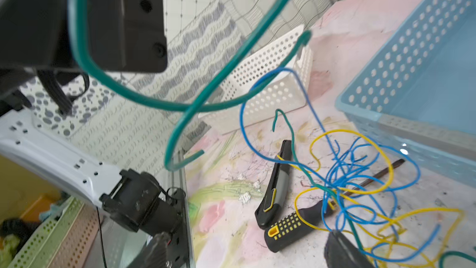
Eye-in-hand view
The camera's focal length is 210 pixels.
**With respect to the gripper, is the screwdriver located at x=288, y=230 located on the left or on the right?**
right

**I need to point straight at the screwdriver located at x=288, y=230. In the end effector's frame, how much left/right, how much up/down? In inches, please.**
right by 2.0 / down by 5.3

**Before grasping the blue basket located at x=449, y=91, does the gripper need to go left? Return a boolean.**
false

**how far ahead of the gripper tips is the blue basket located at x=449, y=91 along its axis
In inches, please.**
7.5

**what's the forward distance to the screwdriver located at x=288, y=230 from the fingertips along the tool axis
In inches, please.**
4.4

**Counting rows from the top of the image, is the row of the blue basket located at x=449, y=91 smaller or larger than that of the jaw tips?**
smaller

